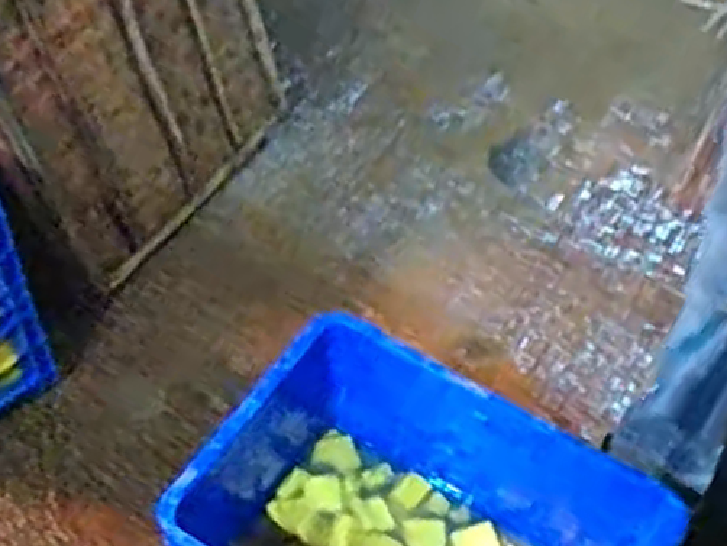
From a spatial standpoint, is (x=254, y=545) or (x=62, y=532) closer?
(x=254, y=545)

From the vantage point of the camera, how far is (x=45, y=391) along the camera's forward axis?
1701mm

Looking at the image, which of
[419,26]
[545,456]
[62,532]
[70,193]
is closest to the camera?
[545,456]

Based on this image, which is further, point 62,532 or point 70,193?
point 70,193

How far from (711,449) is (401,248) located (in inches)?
37.72

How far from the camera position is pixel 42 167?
1.678m

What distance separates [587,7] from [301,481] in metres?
1.652

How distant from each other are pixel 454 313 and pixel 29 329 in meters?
0.760

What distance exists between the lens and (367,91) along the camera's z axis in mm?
2288

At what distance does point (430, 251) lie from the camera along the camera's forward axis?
2.014m

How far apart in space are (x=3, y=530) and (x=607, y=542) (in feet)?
2.994

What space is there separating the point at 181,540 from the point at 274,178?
1.101 m

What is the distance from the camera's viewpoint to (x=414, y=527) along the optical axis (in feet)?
4.294

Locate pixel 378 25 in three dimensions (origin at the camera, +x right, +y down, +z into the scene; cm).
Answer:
(3.2, -54.9, 242.7)

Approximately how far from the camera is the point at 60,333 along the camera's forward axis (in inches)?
68.42

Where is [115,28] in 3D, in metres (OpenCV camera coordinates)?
(-0.403, -0.389, 1.722)

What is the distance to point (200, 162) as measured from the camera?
6.285 feet

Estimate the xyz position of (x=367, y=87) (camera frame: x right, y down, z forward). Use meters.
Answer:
(0.006, -0.390, 2.293)

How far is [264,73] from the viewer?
2093 mm

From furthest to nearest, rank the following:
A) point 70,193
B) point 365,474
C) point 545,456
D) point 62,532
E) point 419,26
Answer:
point 419,26 → point 70,193 → point 62,532 → point 365,474 → point 545,456

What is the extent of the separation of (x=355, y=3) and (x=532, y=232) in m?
0.749

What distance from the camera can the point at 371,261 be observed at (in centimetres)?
196.8

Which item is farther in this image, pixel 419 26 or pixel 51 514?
pixel 419 26
